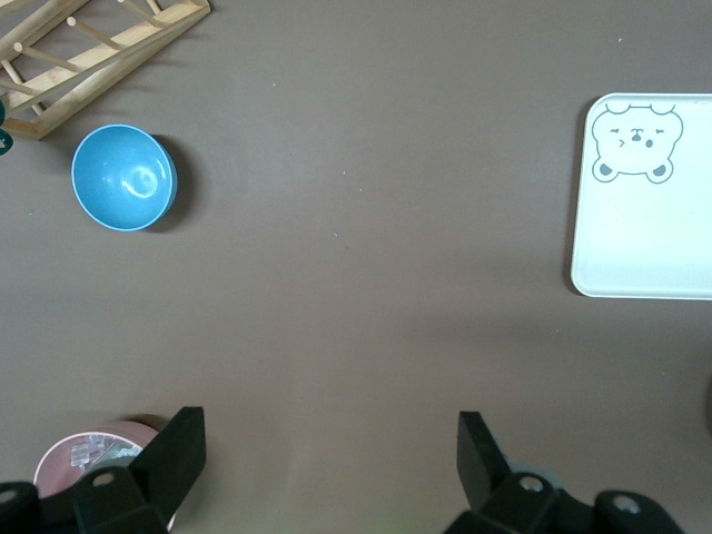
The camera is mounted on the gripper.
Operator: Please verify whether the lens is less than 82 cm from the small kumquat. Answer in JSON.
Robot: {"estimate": null}
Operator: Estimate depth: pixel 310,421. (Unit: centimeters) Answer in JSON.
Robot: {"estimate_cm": 65.0}
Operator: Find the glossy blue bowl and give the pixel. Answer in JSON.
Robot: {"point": [124, 177]}
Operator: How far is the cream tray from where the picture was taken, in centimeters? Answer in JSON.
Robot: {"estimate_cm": 57.8}
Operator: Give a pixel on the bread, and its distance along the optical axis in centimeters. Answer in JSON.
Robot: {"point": null, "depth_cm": null}
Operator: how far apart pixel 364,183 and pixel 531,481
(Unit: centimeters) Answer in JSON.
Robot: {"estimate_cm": 51.8}
